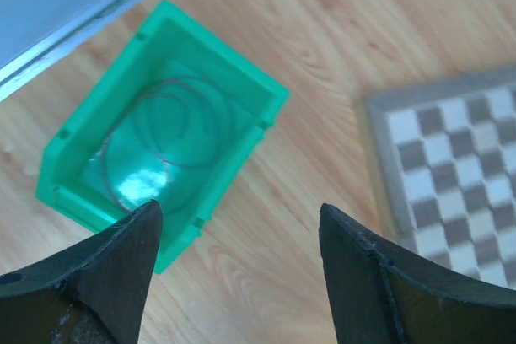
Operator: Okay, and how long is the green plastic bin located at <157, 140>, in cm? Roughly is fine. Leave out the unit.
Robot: 18
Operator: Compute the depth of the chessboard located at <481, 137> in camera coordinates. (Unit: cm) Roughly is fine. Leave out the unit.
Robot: 38
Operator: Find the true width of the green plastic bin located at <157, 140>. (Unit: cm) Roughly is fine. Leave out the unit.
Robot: 12
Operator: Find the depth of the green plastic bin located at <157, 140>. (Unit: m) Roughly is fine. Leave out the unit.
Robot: 0.34
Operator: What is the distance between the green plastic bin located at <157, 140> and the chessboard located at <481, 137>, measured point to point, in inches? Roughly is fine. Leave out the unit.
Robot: 13
